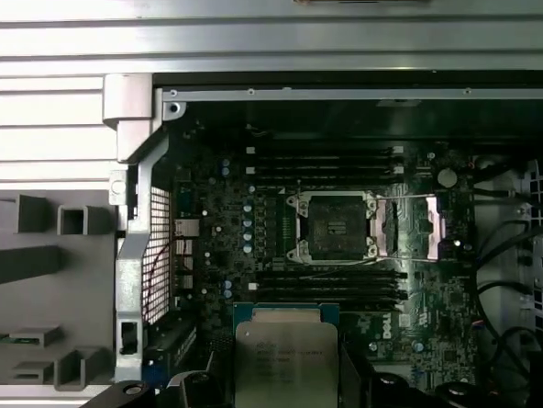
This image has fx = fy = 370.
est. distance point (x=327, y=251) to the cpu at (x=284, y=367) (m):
0.230
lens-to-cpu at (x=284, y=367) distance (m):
0.149
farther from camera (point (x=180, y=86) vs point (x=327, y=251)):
point (x=327, y=251)
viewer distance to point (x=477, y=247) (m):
0.388
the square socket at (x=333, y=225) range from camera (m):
0.374
